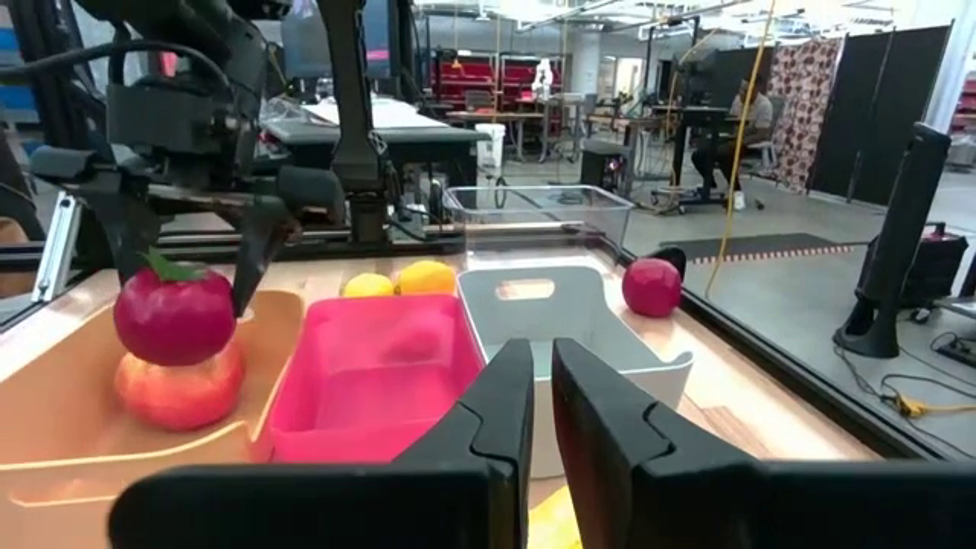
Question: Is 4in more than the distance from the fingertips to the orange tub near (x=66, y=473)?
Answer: no

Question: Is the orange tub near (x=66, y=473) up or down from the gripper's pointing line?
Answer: down

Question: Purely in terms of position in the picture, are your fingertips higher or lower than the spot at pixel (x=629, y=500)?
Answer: higher

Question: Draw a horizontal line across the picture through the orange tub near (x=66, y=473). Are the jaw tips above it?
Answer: yes

